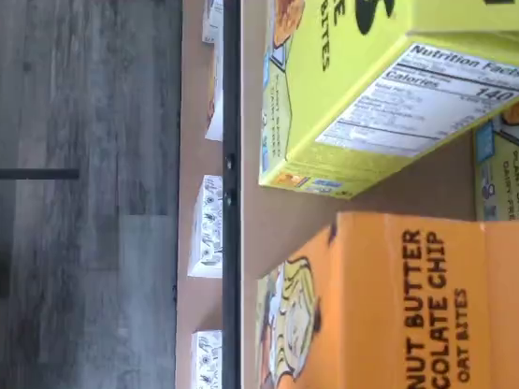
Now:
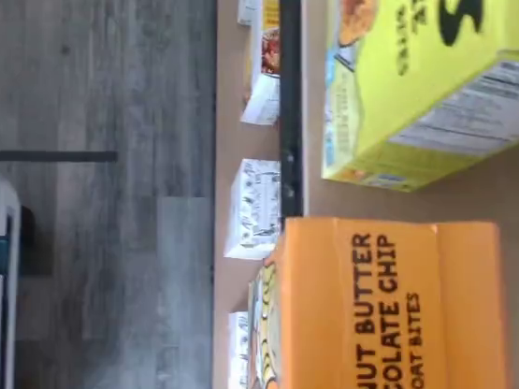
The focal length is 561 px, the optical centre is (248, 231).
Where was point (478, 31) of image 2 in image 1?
[390, 15]
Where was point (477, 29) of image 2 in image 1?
[389, 13]
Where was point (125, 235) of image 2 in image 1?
[86, 254]
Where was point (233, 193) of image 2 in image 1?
[195, 210]
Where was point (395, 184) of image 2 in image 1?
[332, 190]
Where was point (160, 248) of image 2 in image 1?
[122, 267]
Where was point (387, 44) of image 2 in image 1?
[313, 40]
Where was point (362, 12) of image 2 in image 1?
[292, 10]
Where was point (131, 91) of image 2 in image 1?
[94, 108]
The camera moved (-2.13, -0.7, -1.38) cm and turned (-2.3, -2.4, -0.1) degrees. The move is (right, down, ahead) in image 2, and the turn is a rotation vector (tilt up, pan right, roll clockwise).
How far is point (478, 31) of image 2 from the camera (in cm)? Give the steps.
Same point in image 1: (390, 15)
Lens distortion: small
With the camera's turn undone = (390, 15) rotated by (2.3, 2.4, 0.1) degrees = (418, -14)
Disparity in x = 418 - 478 = -60 px
Pixels from centre = 418 - 248 = 170 px
Depth = (focal length * move right - pixels from centre * move ahead) / disparity = (561 * (-2.13) - 170 * (-1.38)) / (-60) = (-1194.93 - (-234.6)) / (-60) = -960.33 / (-60) = 16.0 cm
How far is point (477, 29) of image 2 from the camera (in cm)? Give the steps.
Same point in image 1: (389, 13)
Lens distortion: small
With the camera's turn undone = (389, 13) rotated by (2.3, 2.4, 0.1) degrees = (417, -16)
Disparity in x = 417 - 477 = -60 px
Pixels from centre = 417 - 248 = 169 px
Depth = (focal length * move right - pixels from centre * move ahead) / disparity = (561 * (-2.13) - 169 * (-1.38)) / (-60) = (-1194.93 - (-233.22)) / (-60) = -961.71 / (-60) = 16.0 cm
